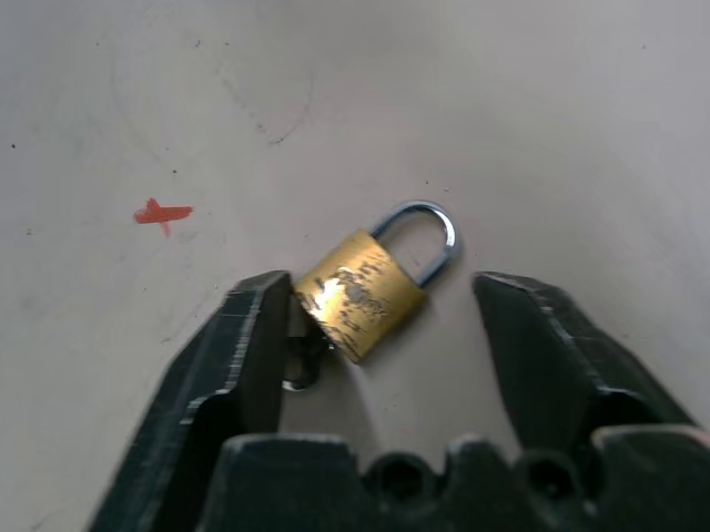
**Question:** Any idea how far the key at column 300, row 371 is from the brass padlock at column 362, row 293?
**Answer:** about 0.025 metres

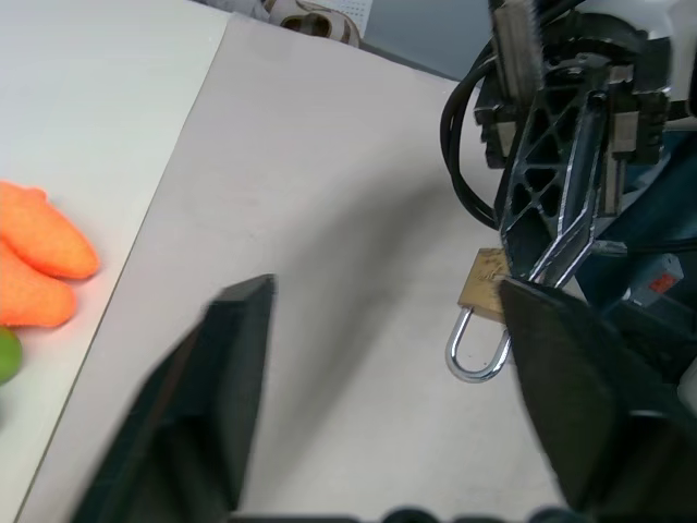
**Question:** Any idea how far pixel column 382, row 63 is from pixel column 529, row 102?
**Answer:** about 0.483 metres

